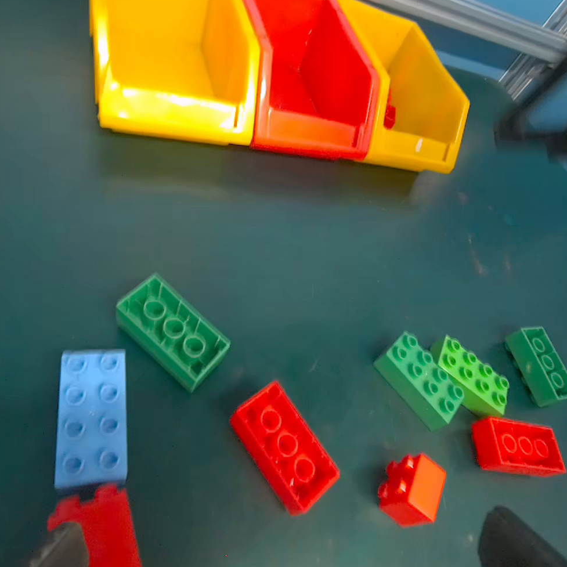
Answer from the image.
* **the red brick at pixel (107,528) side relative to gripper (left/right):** left
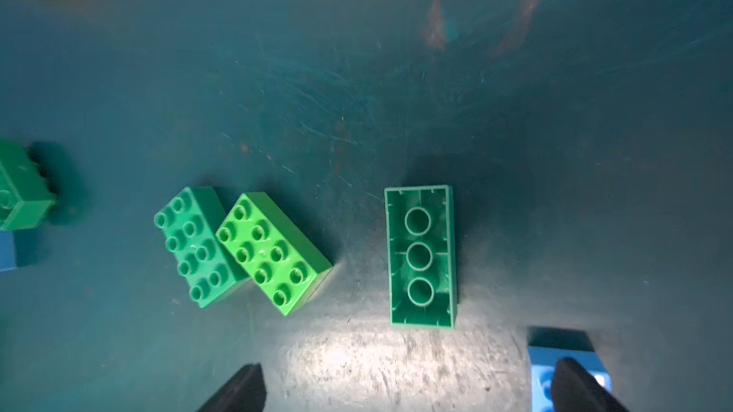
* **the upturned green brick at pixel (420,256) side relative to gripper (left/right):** right
